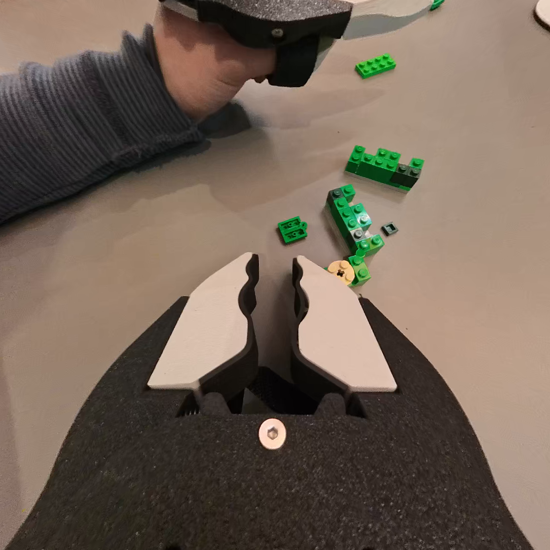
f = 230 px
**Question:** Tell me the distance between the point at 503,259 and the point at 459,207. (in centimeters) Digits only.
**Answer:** 4.4

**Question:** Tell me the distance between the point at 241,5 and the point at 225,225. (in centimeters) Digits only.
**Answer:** 10.8

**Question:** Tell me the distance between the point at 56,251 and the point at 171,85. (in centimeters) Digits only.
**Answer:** 14.1

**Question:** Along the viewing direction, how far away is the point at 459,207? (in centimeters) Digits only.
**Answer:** 16.3

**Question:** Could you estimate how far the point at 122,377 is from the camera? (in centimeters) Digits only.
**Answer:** 6.4

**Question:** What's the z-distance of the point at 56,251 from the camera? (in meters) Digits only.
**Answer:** 0.167

